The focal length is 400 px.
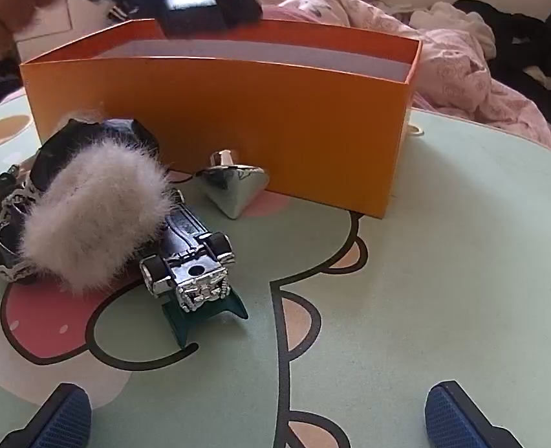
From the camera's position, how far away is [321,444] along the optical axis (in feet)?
0.325

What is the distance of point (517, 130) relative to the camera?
0.587 meters

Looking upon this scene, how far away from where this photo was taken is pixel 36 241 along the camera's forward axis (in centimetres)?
11.5

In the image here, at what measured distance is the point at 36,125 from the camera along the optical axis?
0.758 feet

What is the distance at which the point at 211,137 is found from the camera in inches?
7.55

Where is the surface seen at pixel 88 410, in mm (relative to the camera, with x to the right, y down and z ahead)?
(-55, 54, 100)

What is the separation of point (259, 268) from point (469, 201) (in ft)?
0.409

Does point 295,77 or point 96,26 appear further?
point 96,26

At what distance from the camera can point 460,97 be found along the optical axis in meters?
0.622

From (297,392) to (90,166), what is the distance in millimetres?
99

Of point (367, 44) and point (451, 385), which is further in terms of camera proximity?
point (367, 44)

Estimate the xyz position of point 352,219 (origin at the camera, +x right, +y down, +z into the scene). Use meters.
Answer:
(0.035, -0.002, 0.183)

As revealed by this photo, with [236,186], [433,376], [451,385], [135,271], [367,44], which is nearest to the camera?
[451,385]

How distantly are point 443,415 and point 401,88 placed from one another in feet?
0.384

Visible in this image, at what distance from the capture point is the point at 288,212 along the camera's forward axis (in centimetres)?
18.6

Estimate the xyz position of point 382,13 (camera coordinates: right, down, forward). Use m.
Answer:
(0.192, -0.381, 0.629)

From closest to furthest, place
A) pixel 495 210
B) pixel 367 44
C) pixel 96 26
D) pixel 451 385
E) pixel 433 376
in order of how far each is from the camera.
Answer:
1. pixel 451 385
2. pixel 433 376
3. pixel 495 210
4. pixel 367 44
5. pixel 96 26

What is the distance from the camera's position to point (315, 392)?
113 mm

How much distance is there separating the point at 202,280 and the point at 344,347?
5.2 cm

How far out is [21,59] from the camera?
1312mm

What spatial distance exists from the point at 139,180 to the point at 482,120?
701 millimetres

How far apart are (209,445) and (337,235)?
10.4 centimetres

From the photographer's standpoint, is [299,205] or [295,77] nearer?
[295,77]
